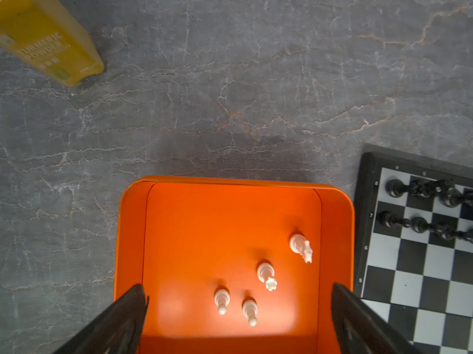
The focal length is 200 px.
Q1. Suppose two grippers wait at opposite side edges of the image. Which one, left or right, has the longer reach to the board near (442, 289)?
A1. left

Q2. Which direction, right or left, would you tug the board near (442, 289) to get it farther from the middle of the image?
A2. right

